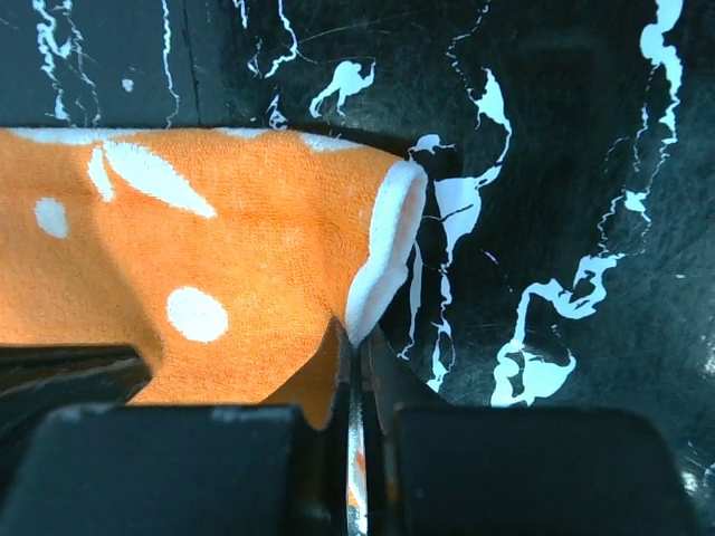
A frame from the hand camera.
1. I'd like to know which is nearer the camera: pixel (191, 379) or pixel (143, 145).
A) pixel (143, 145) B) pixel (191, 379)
A
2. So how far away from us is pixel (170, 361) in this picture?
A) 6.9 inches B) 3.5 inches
A
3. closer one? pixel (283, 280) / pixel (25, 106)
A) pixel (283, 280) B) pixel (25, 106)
A
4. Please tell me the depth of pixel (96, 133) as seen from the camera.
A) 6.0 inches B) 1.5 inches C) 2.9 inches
A
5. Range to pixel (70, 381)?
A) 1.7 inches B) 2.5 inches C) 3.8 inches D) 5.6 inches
D
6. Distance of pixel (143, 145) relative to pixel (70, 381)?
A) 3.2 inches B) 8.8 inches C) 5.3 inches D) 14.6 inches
A
